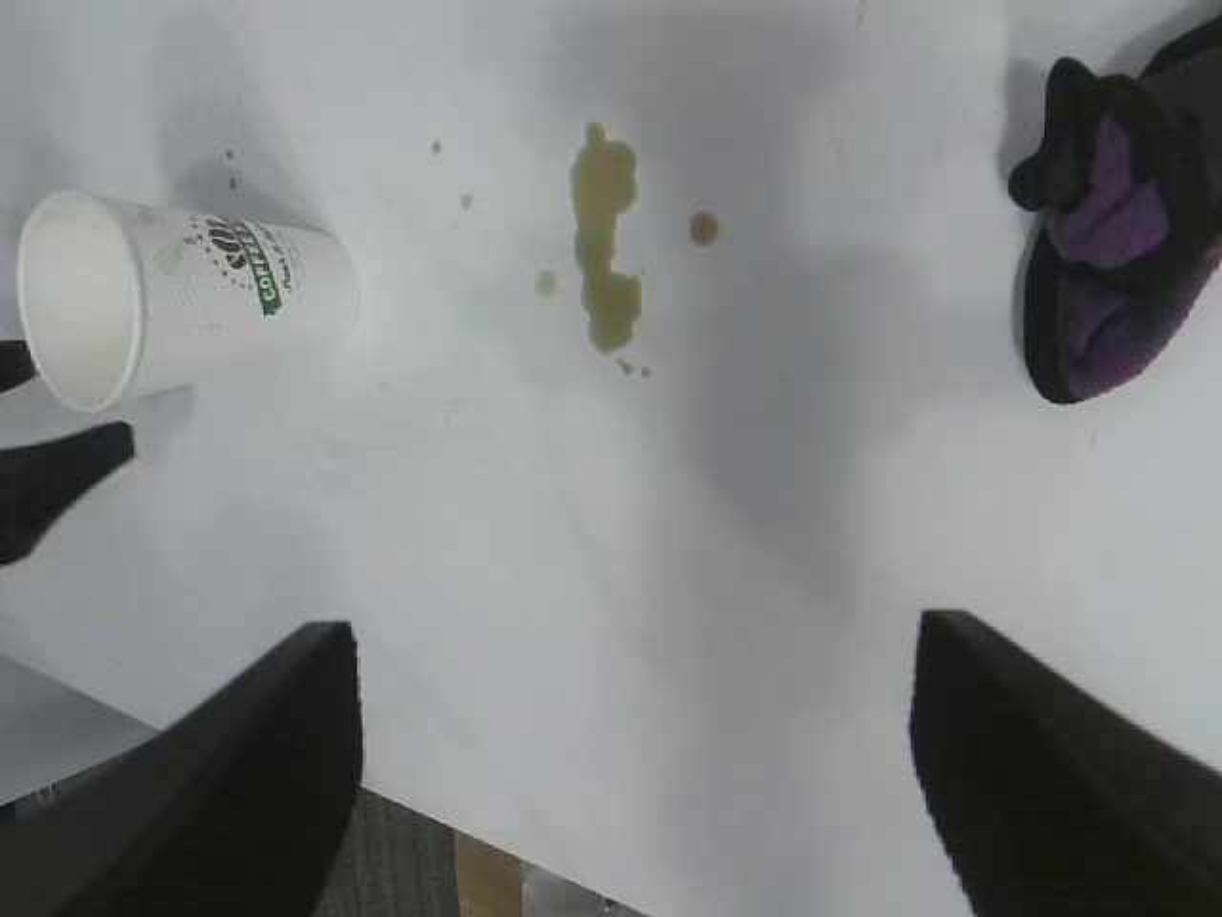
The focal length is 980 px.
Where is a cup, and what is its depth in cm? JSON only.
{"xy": [142, 300], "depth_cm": 33.9}
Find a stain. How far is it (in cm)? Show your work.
Position in the image: (604, 170)
Edge pixels: (602, 126), (609, 351)
Apparent size = √((609 − 602)² + (351 − 126)²) = 225 px
Real size ≈ 8.4 cm
Distance = focal length × real size / apparent size = 980 × 8.4 / 225 = 36.6 cm
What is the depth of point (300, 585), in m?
0.498
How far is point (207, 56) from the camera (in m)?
0.490
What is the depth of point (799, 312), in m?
0.331
